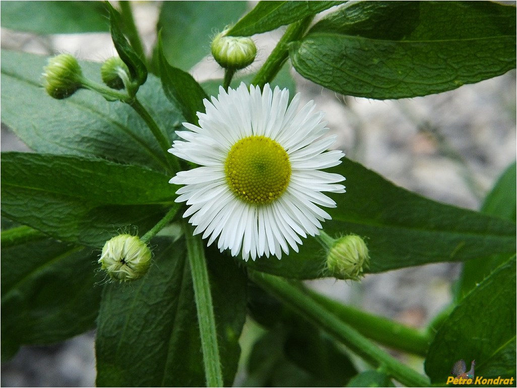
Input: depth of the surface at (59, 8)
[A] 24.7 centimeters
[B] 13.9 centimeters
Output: B
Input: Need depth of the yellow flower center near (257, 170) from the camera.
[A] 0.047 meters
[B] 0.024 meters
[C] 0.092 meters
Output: C
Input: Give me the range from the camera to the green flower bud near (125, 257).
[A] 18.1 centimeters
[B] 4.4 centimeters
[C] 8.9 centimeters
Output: C
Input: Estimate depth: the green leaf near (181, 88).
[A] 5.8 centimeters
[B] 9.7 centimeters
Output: B
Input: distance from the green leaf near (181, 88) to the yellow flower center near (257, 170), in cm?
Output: 1.4 centimeters
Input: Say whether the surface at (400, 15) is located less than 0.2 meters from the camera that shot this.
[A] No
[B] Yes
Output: B
